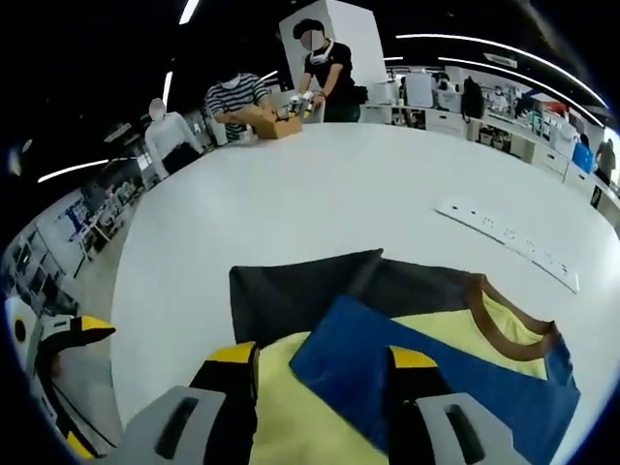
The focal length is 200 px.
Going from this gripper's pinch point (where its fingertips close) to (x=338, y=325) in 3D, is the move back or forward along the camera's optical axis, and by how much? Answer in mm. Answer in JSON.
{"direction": "forward", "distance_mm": 47}

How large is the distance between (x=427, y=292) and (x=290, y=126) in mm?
1024

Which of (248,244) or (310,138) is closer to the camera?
(248,244)

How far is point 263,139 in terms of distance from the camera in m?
0.981

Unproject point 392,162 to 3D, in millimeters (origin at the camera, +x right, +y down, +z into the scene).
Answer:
(180, -213, 435)

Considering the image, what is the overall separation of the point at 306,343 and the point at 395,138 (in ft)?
2.279

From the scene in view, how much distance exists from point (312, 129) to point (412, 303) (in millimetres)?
1012

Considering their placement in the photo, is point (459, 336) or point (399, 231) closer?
point (459, 336)

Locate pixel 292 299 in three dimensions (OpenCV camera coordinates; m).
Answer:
(-0.026, 0.050, 0.206)

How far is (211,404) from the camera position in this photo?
0.050m

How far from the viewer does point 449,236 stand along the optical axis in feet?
0.768

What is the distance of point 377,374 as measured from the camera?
13.5 cm

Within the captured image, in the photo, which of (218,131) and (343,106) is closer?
(343,106)

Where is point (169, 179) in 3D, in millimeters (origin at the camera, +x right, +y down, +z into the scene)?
(-964, -466, 1017)

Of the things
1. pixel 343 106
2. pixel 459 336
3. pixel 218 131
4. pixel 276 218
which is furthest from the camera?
pixel 218 131

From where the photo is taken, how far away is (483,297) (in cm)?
15.7

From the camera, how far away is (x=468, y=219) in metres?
0.249

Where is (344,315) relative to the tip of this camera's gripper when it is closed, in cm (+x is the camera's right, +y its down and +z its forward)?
(1.3, 0.4, 5.4)

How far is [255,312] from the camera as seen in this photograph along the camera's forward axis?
20.1cm

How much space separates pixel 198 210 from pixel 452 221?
21.60 inches

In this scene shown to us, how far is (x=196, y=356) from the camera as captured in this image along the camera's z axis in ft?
0.575

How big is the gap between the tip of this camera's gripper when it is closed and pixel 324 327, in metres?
0.050

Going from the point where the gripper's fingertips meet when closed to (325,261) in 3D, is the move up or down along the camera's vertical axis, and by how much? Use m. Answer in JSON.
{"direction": "up", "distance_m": 0.044}

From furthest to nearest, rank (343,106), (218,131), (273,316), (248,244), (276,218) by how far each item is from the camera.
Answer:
(218,131) > (343,106) > (276,218) > (248,244) > (273,316)

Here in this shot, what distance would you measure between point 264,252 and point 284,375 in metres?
0.175

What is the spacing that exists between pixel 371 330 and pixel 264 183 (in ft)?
1.386

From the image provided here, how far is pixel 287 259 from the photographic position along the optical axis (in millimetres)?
262
